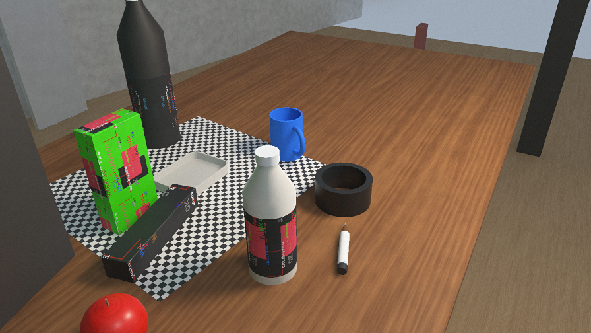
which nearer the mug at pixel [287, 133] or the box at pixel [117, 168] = box
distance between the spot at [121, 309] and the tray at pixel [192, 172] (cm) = 39.0
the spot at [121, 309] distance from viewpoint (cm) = 50.5
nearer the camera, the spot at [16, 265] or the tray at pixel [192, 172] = spot at [16, 265]
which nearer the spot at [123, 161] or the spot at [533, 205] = spot at [123, 161]
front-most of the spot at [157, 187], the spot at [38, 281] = spot at [38, 281]
